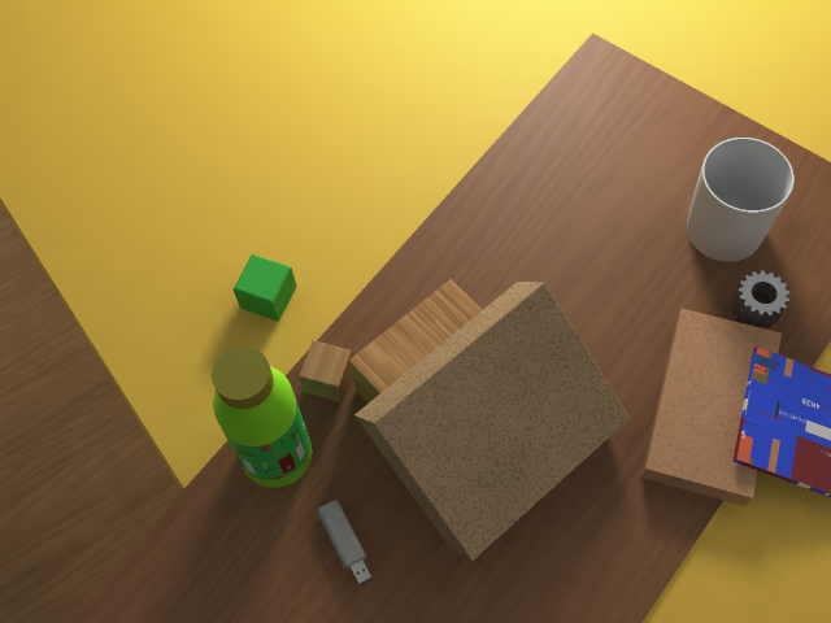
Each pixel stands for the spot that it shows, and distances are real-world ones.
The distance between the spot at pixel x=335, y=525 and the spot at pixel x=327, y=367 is 9.5 centimetres.
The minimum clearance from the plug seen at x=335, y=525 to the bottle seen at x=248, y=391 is 2.5 centimetres.
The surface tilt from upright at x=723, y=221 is 2 deg.
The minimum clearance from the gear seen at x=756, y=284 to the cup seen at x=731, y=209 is 1.9 centimetres.
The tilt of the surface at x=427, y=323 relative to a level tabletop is 0 deg.
